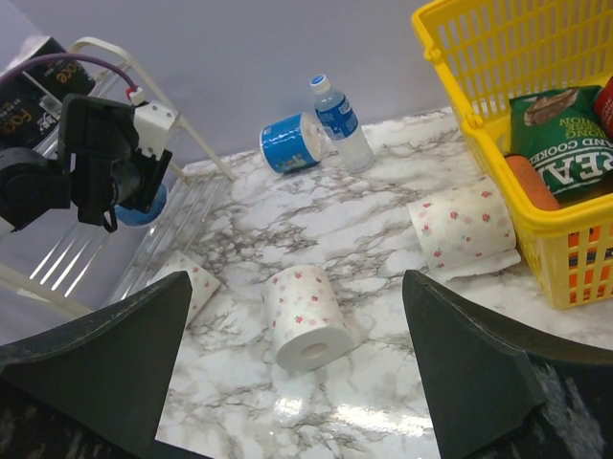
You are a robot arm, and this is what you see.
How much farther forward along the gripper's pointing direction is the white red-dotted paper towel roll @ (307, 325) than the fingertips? 14.2 cm
